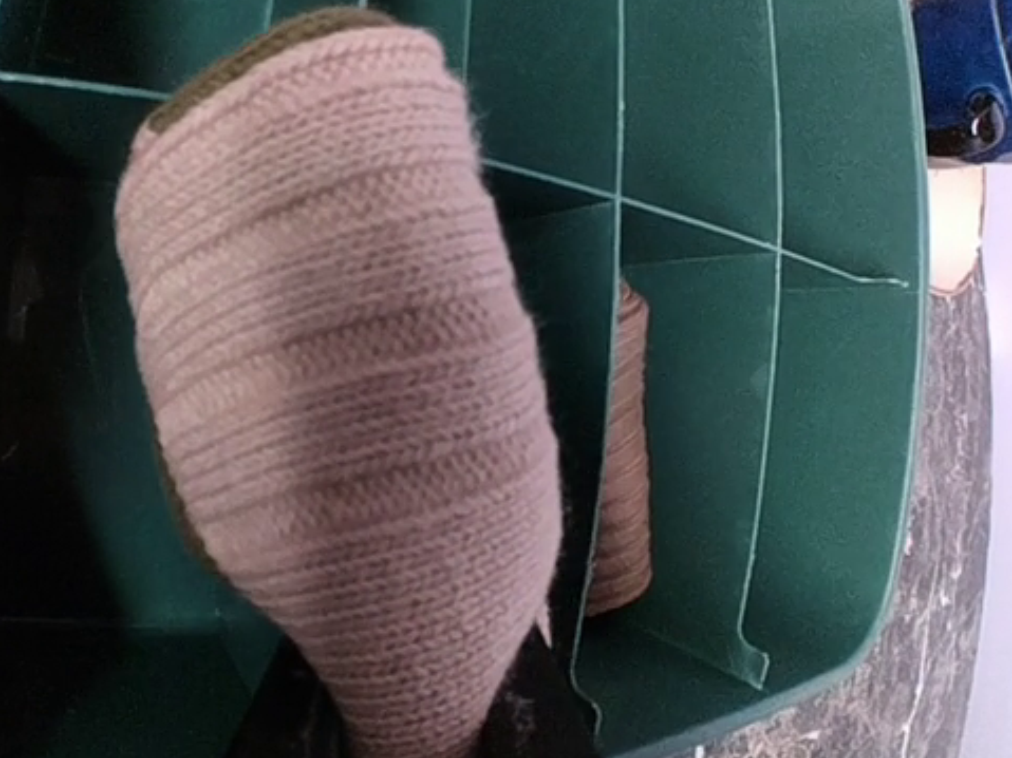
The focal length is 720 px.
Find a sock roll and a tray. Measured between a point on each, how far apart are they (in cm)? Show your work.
Sock roll: pixel (349, 414), depth: about 6.2 cm
Tray: pixel (740, 395), depth: about 16.8 cm
Gap in the image plane: about 9.0 cm
Depth gap = 16.8 - 6.2 = 10.6 cm
Distance = sqrt(gap in the image plane^2 + depth gap^2) = sqrt(9.0^2 + 10.6^2) = 13.9 cm
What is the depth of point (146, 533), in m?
0.165
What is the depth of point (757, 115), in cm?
17.0
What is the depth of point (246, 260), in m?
0.063
